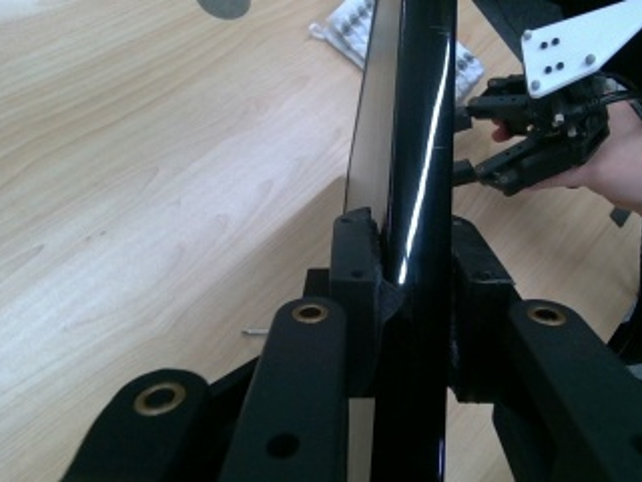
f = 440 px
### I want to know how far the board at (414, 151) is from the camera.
That's 90 millimetres.

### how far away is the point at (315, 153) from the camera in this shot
Close to 397 millimetres.

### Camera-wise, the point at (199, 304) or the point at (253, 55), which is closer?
The point at (199, 304).

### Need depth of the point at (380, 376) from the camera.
I'd estimate 82 millimetres.

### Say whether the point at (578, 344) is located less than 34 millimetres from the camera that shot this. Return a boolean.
false

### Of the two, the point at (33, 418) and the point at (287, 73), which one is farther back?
It's the point at (287, 73).

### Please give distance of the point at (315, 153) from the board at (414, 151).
Roughly 314 millimetres.

